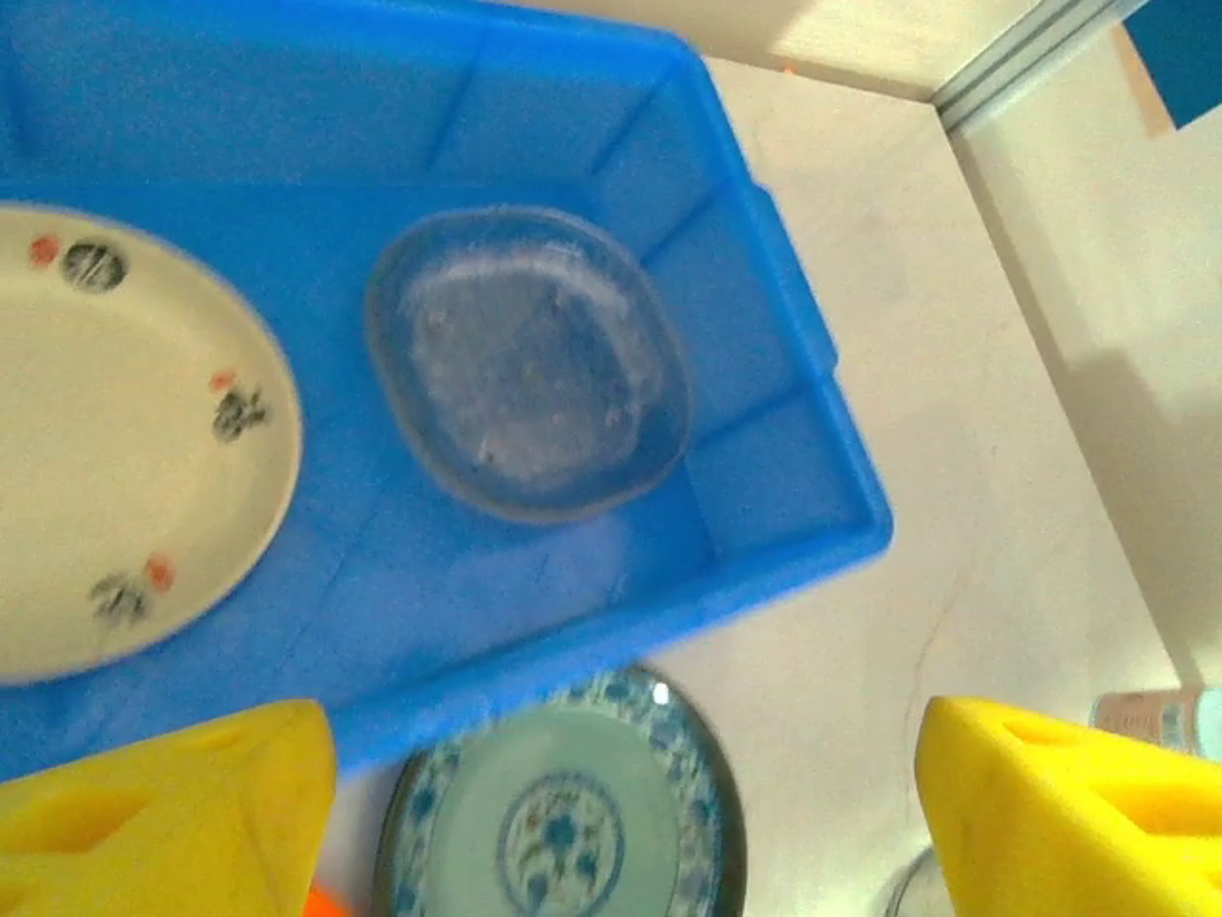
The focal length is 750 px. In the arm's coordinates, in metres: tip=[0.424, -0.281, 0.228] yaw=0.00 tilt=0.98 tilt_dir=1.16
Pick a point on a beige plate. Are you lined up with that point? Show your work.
Beige plate: at (115, 449)
Spot straight below the gripper: (393, 764)
Error right in the image ~ -0.082 m
Error up in the image ~ 0.097 m
Image right, in the arm's axes = (cos(yaw), sin(yaw)) = (cos(0.00), sin(0.00)) = (1.000, 0.000)
Image up, in the arm's axes = (-sin(yaw), cos(yaw)) = (0.000, 1.000)
Move = error right * image right + error up * image up = -0.082 * (1.000, 0.000) + 0.097 * (0.000, 1.000) = (-0.082, 0.097) m
New position = tip + move = (0.424, -0.281) + (-0.082, 0.097) = (0.342, -0.184) m
Length of the move = sqrt((-0.082)**2 + 0.097**2) = 0.127 m
Lined up (within 0.02 m)? 0.127 >= 0.02, so no
